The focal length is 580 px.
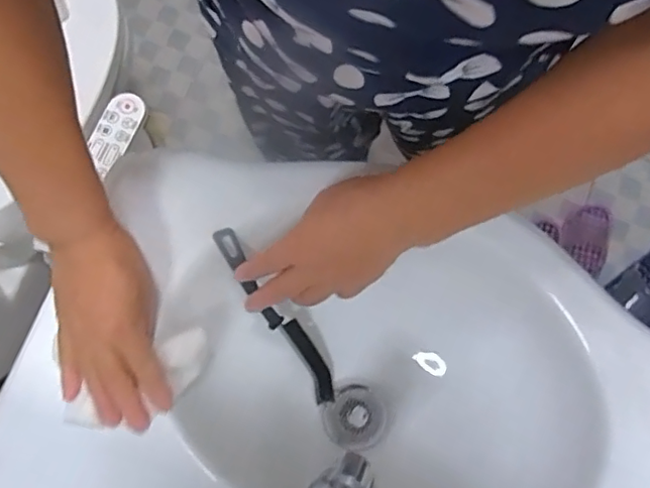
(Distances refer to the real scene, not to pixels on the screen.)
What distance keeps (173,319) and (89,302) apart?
8.4 cm

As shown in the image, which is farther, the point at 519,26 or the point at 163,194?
the point at 163,194

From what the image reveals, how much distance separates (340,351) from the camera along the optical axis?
0.582 metres

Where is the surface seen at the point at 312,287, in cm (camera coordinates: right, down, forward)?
(-1.0, 3.5, 46.5)

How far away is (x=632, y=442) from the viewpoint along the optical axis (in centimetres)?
47.3

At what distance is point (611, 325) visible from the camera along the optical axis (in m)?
0.485

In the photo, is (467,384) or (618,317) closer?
(618,317)

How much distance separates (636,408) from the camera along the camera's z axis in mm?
475

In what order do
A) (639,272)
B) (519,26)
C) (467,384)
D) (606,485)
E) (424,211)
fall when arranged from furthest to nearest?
1. (639,272)
2. (467,384)
3. (606,485)
4. (424,211)
5. (519,26)

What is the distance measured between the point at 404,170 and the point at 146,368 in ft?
0.843

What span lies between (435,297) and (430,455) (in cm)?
14.5

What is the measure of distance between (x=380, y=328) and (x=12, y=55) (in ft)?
1.268

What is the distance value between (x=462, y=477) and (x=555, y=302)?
6.88 inches

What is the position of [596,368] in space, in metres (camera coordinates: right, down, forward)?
(0.229, 0.105, 0.489)

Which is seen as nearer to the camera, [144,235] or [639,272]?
[144,235]

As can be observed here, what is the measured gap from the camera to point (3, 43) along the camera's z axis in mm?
317

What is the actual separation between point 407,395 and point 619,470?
0.613ft

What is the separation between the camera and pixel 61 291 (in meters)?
0.445

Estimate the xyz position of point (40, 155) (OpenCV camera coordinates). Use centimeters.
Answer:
(-17.9, -5.6, 36.5)

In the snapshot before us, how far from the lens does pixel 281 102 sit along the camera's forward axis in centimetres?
59.4

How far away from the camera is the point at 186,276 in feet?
1.670

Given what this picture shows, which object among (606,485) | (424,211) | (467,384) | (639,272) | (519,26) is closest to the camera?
(519,26)

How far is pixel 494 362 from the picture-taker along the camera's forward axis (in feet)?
1.726
